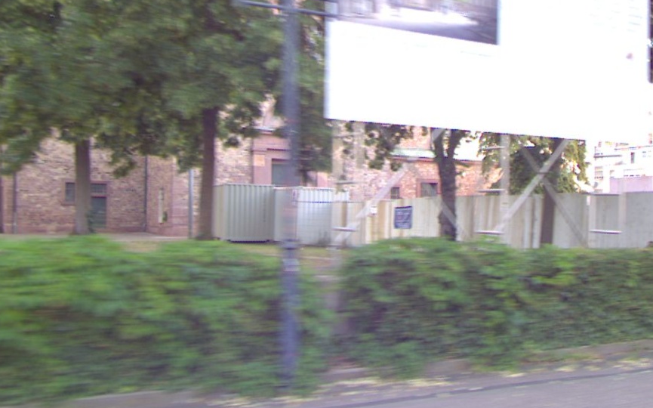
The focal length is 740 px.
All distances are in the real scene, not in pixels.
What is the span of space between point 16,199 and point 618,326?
4685 centimetres

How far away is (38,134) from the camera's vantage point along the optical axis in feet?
49.8

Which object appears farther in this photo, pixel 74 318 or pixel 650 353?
pixel 650 353

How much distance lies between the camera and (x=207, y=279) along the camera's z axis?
596 centimetres

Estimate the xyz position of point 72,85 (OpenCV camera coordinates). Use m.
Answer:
(-4.28, -1.93, 12.88)

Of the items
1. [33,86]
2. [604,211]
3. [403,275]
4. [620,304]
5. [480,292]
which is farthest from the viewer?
[604,211]

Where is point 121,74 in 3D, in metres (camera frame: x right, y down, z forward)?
(-3.63, -2.21, 13.51)

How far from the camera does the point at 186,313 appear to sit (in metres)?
5.97

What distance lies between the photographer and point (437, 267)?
6.87m

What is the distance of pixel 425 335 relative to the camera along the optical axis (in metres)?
6.86

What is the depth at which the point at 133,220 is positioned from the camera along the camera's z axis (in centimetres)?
5215

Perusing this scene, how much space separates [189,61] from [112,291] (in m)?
10.4

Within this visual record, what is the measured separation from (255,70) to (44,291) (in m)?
8.31

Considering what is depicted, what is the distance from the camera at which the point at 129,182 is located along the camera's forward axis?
5210 centimetres

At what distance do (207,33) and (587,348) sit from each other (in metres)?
8.52

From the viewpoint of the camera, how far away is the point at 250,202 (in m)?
35.1

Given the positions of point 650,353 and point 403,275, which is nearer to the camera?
point 403,275

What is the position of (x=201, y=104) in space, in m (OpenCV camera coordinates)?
(-2.60, -1.99, 15.80)

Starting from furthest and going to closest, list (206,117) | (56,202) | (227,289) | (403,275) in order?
(56,202) > (206,117) > (403,275) > (227,289)

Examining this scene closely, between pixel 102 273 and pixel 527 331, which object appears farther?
pixel 527 331

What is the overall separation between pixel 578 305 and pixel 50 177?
46935 mm

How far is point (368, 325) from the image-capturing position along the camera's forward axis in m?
6.92

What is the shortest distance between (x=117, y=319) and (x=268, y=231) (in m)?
29.9
